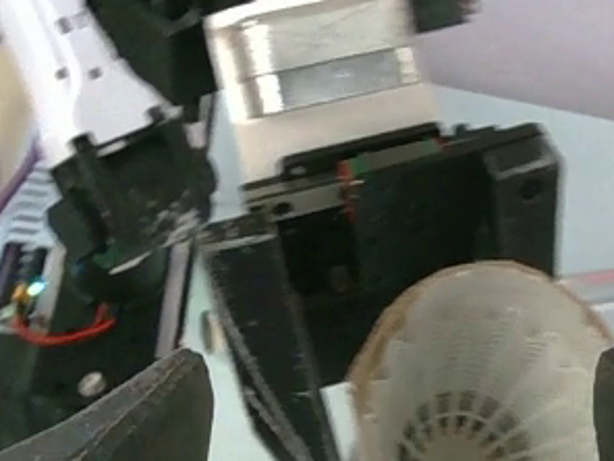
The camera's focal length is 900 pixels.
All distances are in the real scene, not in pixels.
how far point <482, 422> from point <81, 119>
Answer:
Straight line: 36.1 cm.
Determine whether point <426, 171> is positioned farther from the camera than point <48, 258>.
Answer:
no
Give me the range from the camera to point <447, 447>.
Answer:
Somewhere near 19.4 cm.
Camera-wise, point <81, 119> or point <482, 422>, which is closer?
Answer:
It looks like point <482, 422> is nearer.
Where along the depth axis is point <249, 169>, counting from the camera?
Answer:
Its depth is about 25.9 cm.
Measure point <447, 447> to point <249, 169>, straight line.
Answer:
The distance is about 10.3 cm.
